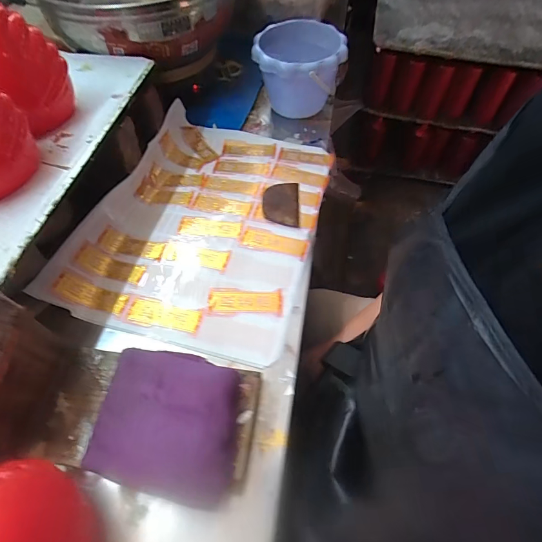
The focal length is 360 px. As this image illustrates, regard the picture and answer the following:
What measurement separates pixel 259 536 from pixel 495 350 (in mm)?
266

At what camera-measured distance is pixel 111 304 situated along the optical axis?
0.466 meters

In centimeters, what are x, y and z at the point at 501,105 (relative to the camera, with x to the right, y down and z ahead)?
(74.8, -53.8, 117.0)

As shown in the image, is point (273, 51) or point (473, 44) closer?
point (273, 51)

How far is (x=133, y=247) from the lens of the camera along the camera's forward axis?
0.506 meters

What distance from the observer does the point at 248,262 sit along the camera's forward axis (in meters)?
0.489

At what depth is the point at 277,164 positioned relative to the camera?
23.82 inches

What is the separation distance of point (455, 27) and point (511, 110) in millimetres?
322

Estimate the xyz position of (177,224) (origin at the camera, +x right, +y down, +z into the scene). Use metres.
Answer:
(-0.139, -0.069, 0.534)

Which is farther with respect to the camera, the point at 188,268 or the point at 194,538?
the point at 188,268

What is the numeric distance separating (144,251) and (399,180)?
1146 mm

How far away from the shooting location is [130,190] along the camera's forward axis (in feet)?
1.753

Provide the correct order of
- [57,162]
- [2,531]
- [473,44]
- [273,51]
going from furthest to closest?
1. [473,44]
2. [273,51]
3. [57,162]
4. [2,531]

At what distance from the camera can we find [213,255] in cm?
49.7

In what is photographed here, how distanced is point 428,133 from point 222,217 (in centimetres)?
105.4

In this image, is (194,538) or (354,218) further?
(354,218)

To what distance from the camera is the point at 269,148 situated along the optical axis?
62.8 centimetres

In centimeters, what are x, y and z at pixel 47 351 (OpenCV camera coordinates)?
(-23.3, 8.4, 37.5)

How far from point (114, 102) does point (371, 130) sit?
1.062 metres

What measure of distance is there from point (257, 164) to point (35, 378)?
438mm

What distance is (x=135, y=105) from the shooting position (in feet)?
1.660

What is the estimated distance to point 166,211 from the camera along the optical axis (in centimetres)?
54.1

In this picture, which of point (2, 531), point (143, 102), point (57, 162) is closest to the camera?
point (2, 531)
